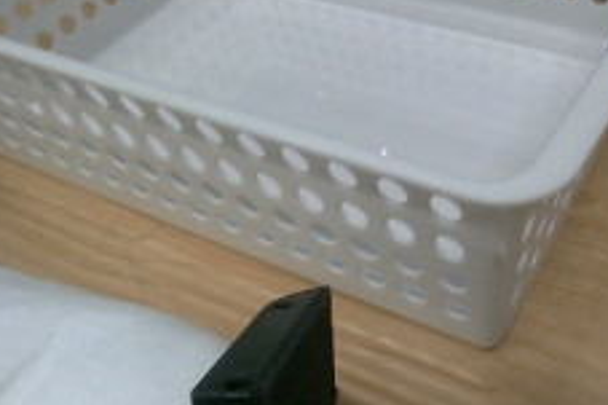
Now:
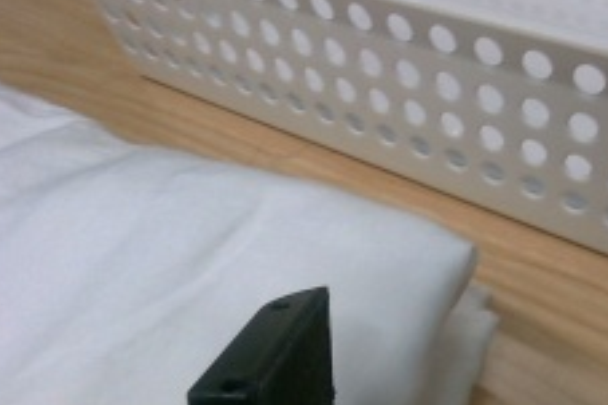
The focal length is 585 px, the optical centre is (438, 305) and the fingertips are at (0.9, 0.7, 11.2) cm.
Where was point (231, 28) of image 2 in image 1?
[54, 116]
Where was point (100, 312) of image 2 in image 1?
out of view
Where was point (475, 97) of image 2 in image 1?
[297, 198]
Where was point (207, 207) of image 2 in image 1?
out of view
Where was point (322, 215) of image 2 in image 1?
[114, 353]
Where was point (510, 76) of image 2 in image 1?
[322, 182]
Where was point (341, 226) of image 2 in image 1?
[132, 365]
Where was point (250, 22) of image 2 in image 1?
[70, 113]
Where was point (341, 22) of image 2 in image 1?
[155, 122]
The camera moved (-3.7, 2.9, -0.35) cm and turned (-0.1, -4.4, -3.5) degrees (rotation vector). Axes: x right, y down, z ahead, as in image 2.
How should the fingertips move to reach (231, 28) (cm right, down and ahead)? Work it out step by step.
Same point in image 1: (54, 116)
Lens distortion: small
Without the rotation = (54, 116) rotated by (0.1, 4.4, 3.5) degrees = (127, 103)
Disparity in x = 127 - 231 = -104 px
Pixels from centre = 127 - 438 = -311 px
Depth = (focal length * move right - pixels from centre * move ahead) / disparity = (585 * (-3.7) - (-311) * (-0.35)) / (-104) = (-2164.5 - 108.85) / (-104) = -2273.35 / (-104) = 21.9 cm
Right of the camera = (x - centre x) * depth / focal length = (231 - 438) * 21.9 / 585 = -7.7 cm
Down from the camera = (y - centre y) * depth / focal length = (28 - 305) * 21.9 / 585 = -10.4 cm
Offset = (right, down, depth) - fingertips = (-7.7, -10.4, 21.9) - (0.9, 0.7, 11.2) = (-8.6, -11.1, 10.7) cm
If I closed now, would that point be between the fingertips? no
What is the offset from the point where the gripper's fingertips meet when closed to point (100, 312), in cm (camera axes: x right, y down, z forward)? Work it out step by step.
Same point in image 1: out of view, so can't triangulate
Estimated depth ≈ 13.8 cm
Right of the camera = (x - centre x) * depth / focal length = (100 - 438) * 13.8 / 585 = -8.0 cm
Down from the camera = (y - centre y) * depth / focal length = (312 - 305) * 13.8 / 585 = 0.2 cm
Offset = (right, down, depth) - fingertips = (-8.0, 0.2, 13.8) - (0.9, 0.7, 11.2) = (-8.9, -0.5, 2.6) cm
If I closed now, would that point be between the fingertips? no
